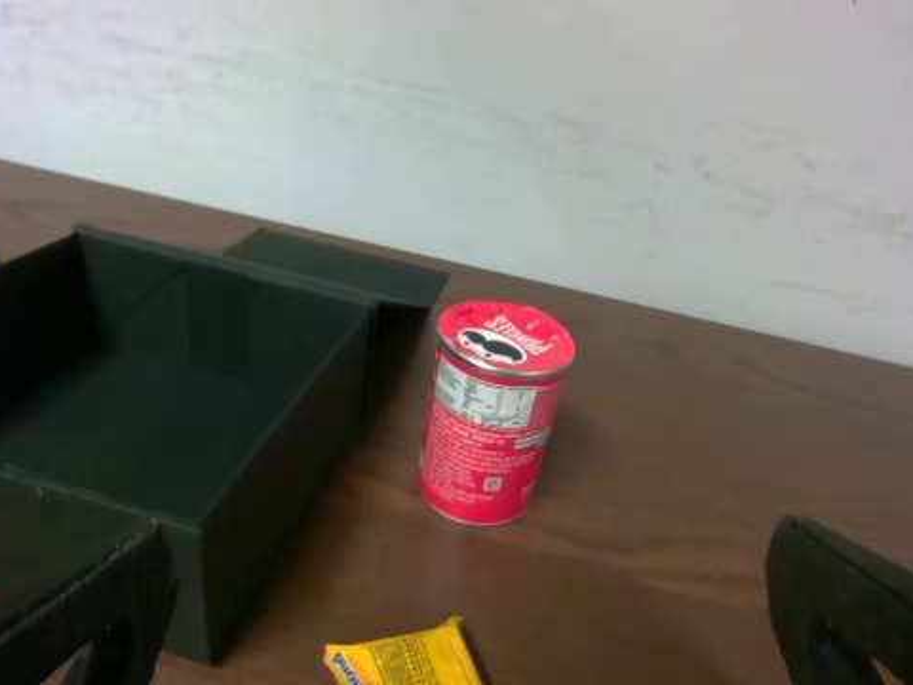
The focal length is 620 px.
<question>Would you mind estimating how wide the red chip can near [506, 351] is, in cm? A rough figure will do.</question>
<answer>About 6 centimeters across.</answer>
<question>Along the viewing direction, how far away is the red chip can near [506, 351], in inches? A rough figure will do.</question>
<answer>Close to 12 inches.</answer>
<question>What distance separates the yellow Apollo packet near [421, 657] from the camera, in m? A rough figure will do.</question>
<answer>The depth is 0.23 meters.</answer>
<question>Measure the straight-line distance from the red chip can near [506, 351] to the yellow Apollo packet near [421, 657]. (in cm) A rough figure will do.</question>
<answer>Close to 14 centimeters.</answer>
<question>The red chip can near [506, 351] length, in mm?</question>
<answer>118 millimeters end to end.</answer>
